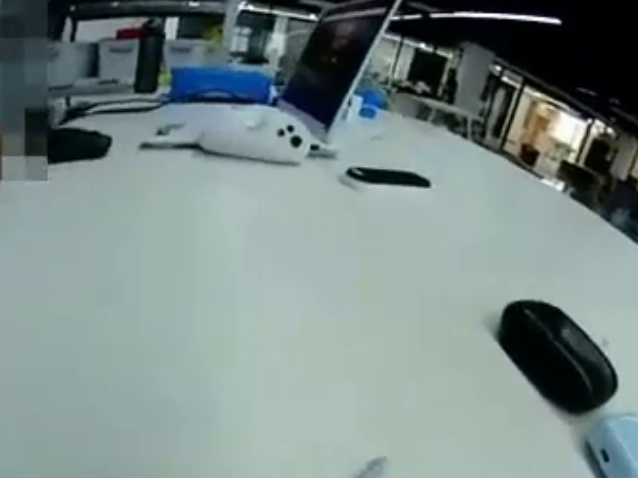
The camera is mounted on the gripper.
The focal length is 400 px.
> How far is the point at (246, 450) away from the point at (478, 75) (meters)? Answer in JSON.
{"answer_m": 6.370}
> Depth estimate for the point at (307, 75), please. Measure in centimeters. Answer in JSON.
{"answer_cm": 68.8}
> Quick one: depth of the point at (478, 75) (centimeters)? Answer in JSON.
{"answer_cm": 541.5}
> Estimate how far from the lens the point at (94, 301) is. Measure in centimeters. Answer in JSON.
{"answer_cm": 19.3}
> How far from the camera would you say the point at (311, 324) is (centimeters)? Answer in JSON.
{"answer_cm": 21.0}
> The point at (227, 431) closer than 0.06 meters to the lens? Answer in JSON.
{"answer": false}
